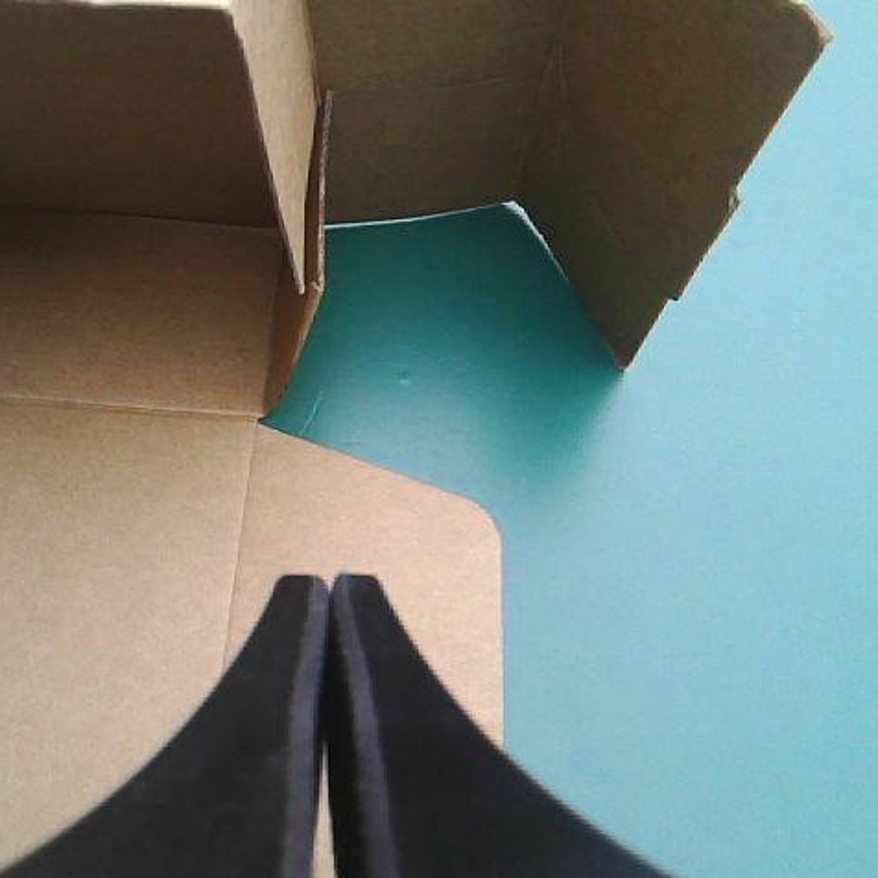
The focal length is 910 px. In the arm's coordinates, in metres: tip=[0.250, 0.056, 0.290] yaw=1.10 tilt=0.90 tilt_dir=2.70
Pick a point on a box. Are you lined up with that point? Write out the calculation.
Box: pixel (26, 225)
Going straight down, the gripper lands at: (337, 820)
Gap right in the image ≈ -0.138 m
Gap up in the image ≈ 0.238 m
Image right, in the arm's axes = (cos(yaw), sin(yaw)) = (cos(1.10), sin(1.10)) = (0.454, 0.891)
Image up, in the arm's axes = (-sin(yaw), cos(yaw)) = (-0.891, 0.454)
Move = gap right × image right + gap up × image up = -0.138 × (0.454, 0.891) + 0.238 × (-0.891, 0.454) = (-0.275, -0.015) m
Goal = tip + move = (0.250, 0.056) + (-0.275, -0.015) = (-0.025, 0.041) m
Distance to move = √((-0.275)² + (-0.015)²) = 0.275 m
Lined up (within 0.02 m)? 0.275 ≥ 0.02, so no
